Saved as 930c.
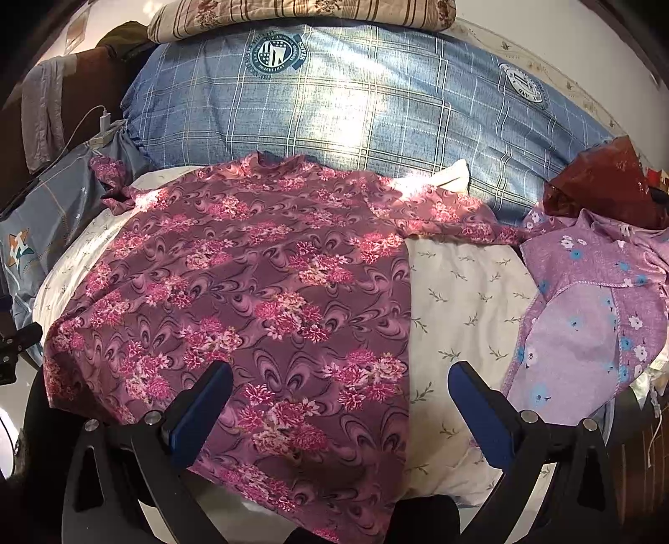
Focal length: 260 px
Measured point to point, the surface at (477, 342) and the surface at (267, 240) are 271mm apart.
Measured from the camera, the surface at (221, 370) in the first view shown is 96mm away.
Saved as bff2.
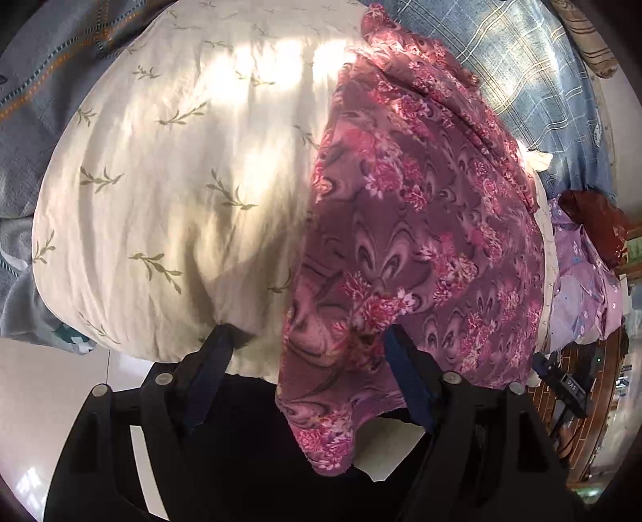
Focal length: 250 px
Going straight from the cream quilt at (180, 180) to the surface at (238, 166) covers 31mm.
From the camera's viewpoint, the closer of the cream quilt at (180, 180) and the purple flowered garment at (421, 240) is the cream quilt.
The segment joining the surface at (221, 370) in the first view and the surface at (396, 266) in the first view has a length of 231mm.
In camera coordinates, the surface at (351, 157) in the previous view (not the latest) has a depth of 493mm.
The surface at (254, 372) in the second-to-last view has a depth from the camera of 201mm.
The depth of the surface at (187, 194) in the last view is 109mm.
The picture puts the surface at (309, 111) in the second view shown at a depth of 141mm.
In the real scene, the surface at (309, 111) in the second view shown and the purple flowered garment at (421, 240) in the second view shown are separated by 115mm, point to point.
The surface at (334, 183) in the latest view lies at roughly 131mm from the camera.
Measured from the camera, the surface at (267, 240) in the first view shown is 309mm away.
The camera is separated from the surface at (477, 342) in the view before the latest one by 239mm.
